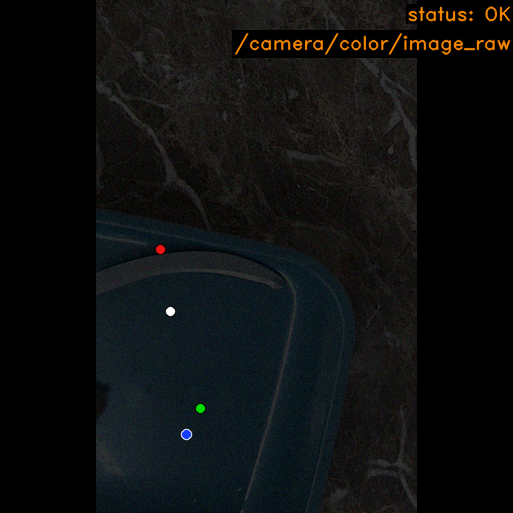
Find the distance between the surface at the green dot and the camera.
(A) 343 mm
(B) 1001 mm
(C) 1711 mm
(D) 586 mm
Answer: A
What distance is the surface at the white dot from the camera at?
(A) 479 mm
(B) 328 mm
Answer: B
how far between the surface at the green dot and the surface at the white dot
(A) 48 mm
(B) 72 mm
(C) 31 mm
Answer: B
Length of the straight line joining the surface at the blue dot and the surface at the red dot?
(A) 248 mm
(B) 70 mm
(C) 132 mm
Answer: C
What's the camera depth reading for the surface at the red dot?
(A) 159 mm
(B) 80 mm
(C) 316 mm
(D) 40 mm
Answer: C
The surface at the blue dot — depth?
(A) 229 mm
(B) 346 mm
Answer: B
